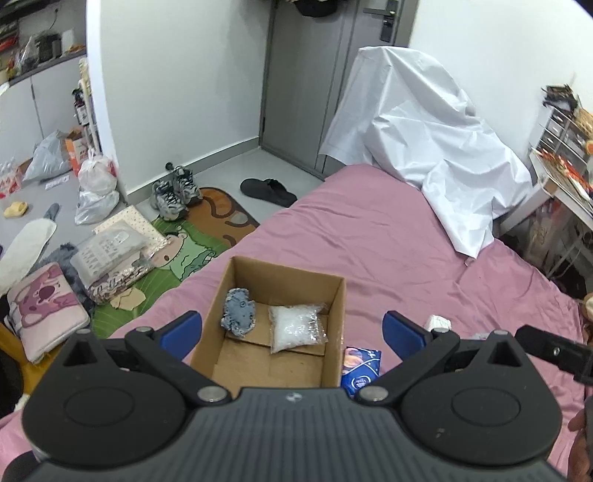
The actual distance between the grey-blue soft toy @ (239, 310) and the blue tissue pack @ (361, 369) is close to 18.1 centimetres.
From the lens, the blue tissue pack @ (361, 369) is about 33.3 centimetres away.
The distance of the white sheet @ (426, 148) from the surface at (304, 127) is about 85.2 centimetres.
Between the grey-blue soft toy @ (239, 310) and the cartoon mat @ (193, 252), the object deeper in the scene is the cartoon mat.
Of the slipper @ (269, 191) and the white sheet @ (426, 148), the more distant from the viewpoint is the slipper.
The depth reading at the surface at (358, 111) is 76.7 centimetres.
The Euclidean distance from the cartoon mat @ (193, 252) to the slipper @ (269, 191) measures 46.7 centimetres.
